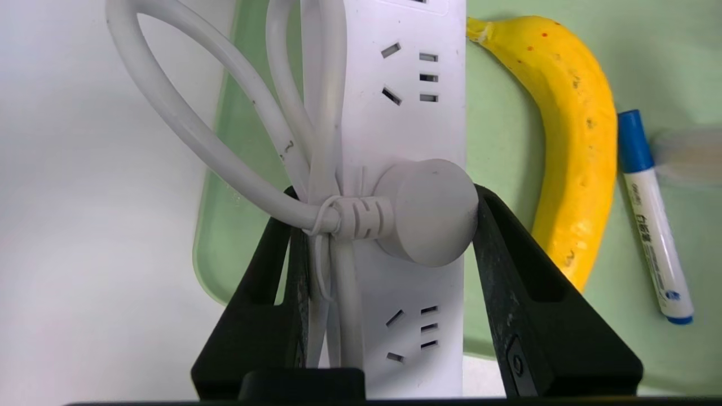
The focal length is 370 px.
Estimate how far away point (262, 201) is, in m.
0.120
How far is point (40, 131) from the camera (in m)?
0.235
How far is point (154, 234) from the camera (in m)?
0.241
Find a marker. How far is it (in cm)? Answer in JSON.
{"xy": [635, 155], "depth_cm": 22.3}
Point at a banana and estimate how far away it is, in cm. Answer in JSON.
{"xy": [540, 51], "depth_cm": 20.3}
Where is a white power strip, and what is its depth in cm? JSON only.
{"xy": [404, 102], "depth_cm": 14.1}
